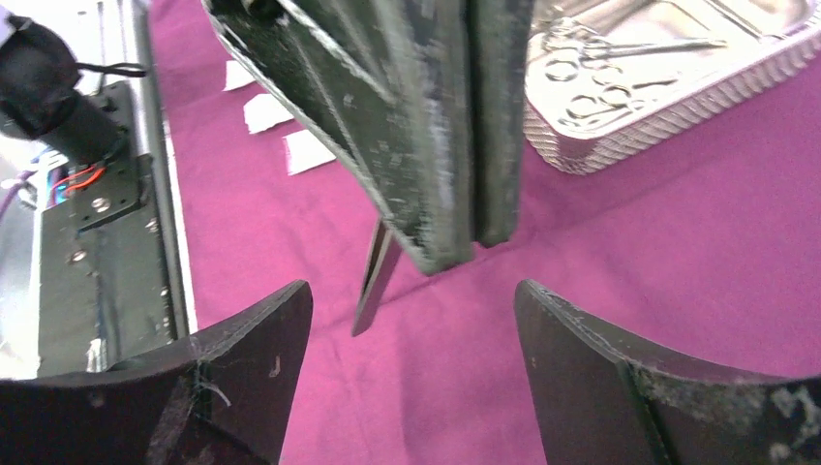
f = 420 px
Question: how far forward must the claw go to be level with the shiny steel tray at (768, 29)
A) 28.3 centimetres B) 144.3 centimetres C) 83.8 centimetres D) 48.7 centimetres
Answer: A

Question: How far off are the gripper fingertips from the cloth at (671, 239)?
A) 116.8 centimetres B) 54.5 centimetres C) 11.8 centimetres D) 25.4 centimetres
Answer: D

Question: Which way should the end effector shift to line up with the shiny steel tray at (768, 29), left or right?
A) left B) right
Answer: B

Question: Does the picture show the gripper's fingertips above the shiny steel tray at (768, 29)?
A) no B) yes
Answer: A

